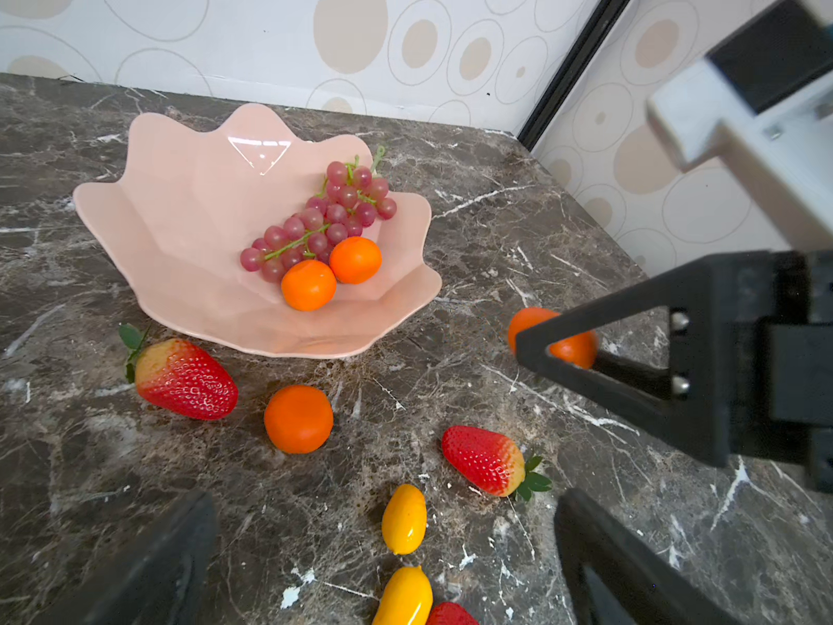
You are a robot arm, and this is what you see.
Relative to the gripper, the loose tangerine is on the left.
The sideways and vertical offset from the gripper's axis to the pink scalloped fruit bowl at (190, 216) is 6 inches left and 1 inch up.
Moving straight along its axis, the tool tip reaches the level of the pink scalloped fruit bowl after 9 inches.
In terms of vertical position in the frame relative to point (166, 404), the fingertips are further down.
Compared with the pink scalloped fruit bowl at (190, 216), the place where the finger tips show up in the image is lower.
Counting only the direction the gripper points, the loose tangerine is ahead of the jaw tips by 4 inches.
